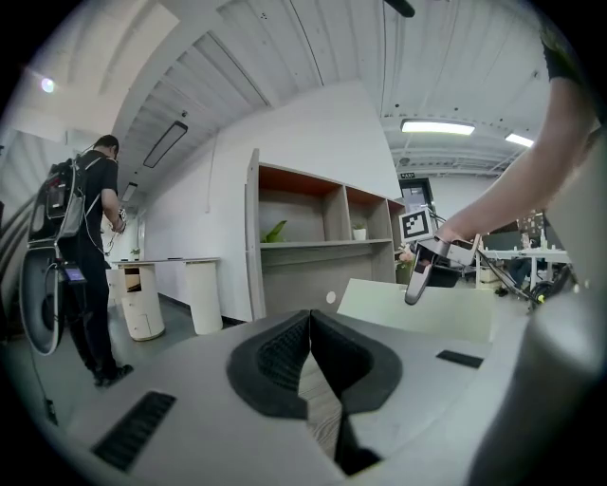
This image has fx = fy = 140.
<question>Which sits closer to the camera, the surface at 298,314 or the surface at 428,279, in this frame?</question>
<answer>surface at 298,314</answer>
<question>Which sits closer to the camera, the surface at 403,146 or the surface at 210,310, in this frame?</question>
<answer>surface at 210,310</answer>
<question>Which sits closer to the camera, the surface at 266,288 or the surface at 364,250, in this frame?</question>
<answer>surface at 266,288</answer>
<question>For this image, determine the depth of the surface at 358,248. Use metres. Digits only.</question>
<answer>0.670</answer>
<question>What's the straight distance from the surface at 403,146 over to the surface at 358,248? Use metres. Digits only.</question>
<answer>2.726</answer>
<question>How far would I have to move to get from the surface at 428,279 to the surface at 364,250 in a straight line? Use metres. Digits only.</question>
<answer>0.495</answer>
